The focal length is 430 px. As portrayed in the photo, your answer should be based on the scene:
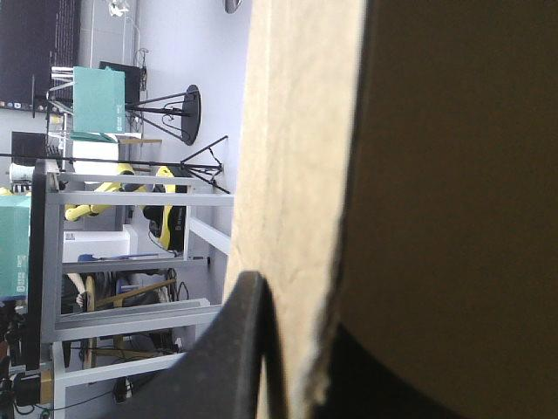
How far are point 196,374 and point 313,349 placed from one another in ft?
0.069

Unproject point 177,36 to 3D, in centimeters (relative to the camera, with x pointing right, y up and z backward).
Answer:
(-70.0, 108.5, -309.7)

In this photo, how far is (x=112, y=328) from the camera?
5.526 feet

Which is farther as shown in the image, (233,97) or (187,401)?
(233,97)

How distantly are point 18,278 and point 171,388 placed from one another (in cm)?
152.4

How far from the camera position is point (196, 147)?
2.784 metres

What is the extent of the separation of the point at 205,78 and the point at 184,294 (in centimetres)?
146.1

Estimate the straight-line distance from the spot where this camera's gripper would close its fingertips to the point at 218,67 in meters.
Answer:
2.528

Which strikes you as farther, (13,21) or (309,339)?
(13,21)

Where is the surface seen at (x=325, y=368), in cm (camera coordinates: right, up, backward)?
(0.8, -3.0, -7.1)

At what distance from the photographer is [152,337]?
9.590 ft

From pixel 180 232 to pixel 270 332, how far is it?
9.212 feet

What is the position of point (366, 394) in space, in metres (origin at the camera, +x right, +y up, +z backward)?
(0.013, -0.030, -0.064)

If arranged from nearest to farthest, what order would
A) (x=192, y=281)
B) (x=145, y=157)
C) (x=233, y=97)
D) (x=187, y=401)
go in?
(x=187, y=401)
(x=233, y=97)
(x=192, y=281)
(x=145, y=157)

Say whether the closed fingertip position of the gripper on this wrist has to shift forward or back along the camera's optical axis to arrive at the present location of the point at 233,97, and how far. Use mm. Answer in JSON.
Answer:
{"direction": "forward", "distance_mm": 2228}

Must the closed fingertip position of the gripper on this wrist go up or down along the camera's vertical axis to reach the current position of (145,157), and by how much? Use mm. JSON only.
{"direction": "up", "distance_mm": 294}

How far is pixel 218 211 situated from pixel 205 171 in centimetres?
26.4

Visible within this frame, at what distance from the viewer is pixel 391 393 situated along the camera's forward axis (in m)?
0.064

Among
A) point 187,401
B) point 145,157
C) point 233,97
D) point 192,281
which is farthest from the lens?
point 145,157

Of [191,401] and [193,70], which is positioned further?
[193,70]

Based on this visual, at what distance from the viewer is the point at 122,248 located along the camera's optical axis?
12.869ft

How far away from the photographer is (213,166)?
2.461 m

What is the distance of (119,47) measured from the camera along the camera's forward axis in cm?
440.7

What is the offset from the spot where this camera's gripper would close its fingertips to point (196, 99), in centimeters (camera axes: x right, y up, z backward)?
(-50.3, 59.8, -262.8)

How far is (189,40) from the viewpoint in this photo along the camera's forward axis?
289.6 cm

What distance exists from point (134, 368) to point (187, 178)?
3.568 feet

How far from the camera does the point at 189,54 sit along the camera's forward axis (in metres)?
2.896
